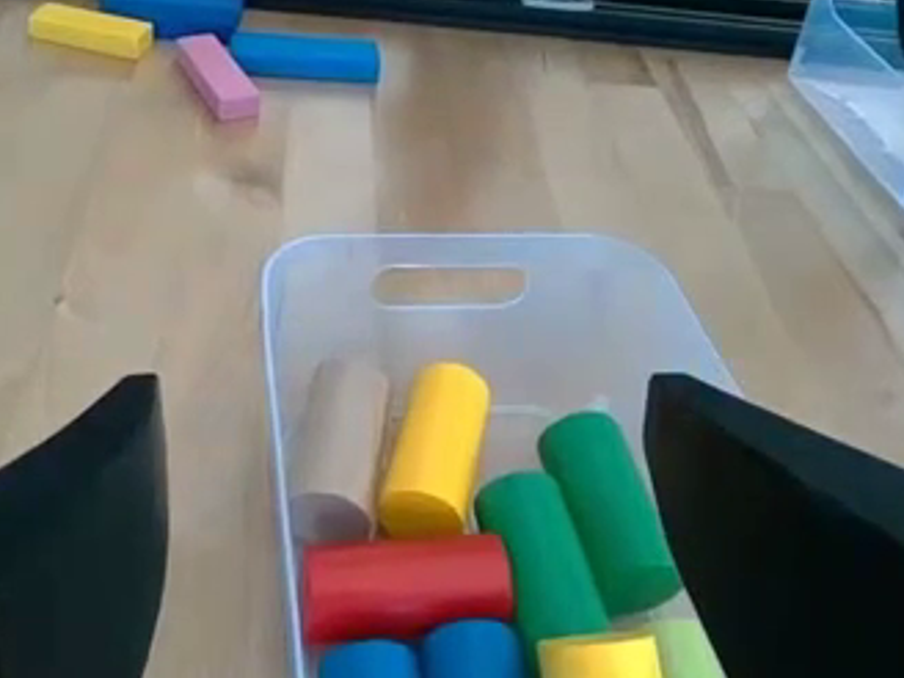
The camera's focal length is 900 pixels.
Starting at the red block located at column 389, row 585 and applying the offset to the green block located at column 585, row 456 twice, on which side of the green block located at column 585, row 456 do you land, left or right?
right
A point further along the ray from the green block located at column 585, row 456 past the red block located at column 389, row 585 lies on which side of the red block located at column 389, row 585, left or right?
left
